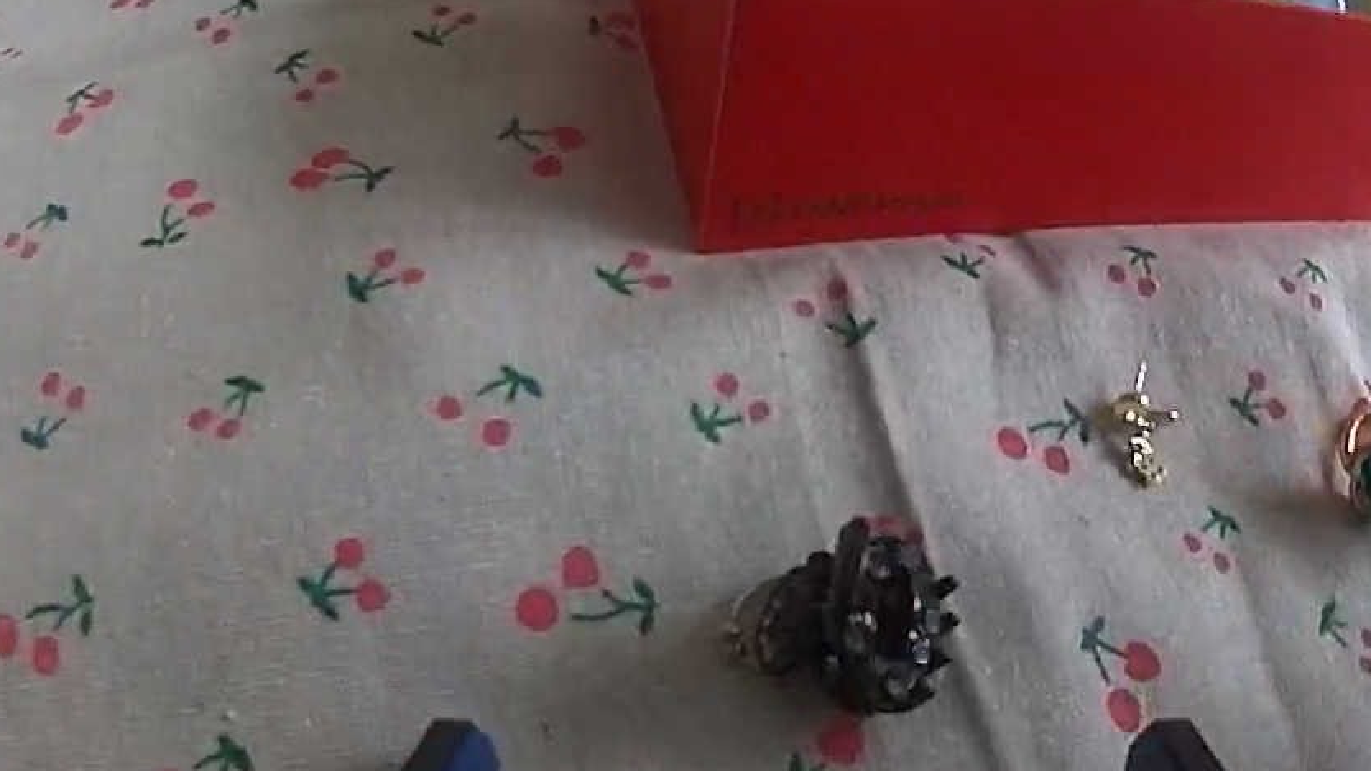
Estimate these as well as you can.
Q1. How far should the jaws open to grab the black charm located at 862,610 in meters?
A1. Approximately 0.025 meters.

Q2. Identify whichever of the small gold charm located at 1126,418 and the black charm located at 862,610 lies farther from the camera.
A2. The small gold charm.

